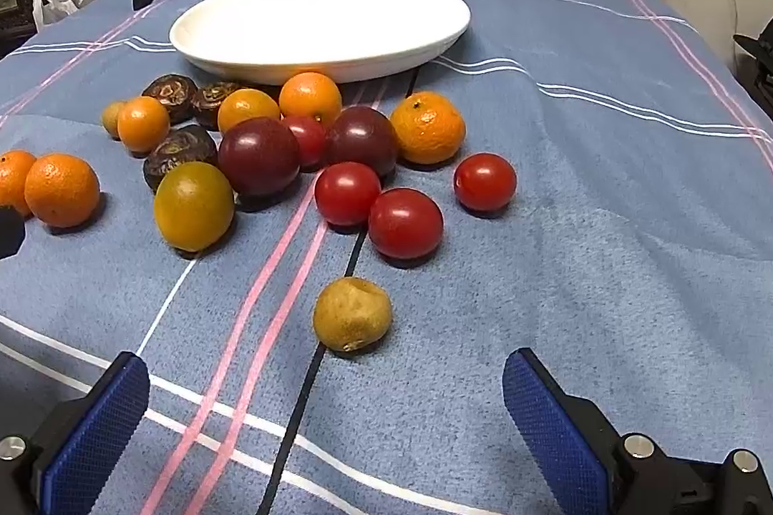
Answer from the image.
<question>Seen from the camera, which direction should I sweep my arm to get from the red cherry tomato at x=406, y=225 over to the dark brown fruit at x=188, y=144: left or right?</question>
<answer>left</answer>
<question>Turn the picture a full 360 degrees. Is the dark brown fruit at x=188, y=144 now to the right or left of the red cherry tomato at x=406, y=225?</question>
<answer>left</answer>
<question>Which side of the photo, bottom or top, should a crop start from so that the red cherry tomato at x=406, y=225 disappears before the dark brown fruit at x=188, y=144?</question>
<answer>bottom</answer>
